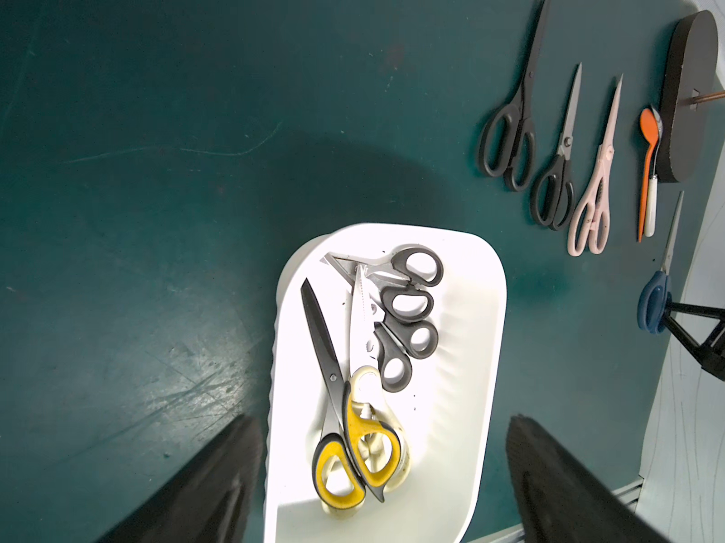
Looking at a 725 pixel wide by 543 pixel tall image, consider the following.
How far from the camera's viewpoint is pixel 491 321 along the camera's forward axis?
0.219 m

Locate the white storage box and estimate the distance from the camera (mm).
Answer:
[463, 375], 242 mm

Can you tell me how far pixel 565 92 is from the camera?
30.5 cm

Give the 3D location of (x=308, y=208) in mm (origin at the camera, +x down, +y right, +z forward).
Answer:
(-40, -36, 210)

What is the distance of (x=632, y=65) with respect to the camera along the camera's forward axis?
0.353 metres

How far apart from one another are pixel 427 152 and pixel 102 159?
0.671ft

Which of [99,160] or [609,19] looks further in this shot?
[609,19]

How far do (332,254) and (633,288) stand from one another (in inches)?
19.98

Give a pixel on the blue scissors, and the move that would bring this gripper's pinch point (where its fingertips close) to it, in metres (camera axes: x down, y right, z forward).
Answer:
(654, 300), offset (-0.015, 0.350, 0.248)

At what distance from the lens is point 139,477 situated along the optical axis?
19.4 cm

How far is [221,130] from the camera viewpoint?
0.181 meters

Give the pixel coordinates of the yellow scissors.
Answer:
(359, 441)

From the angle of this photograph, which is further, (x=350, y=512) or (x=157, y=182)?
(x=350, y=512)

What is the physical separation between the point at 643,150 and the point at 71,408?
25.04 inches

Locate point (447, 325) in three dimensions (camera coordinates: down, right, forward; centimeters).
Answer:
(4.3, 7.4, 25.6)

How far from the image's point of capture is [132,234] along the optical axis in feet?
0.564

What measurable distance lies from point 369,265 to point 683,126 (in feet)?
1.719

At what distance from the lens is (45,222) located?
0.157 m

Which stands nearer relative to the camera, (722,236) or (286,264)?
(286,264)

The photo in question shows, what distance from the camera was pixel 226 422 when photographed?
8.29 inches
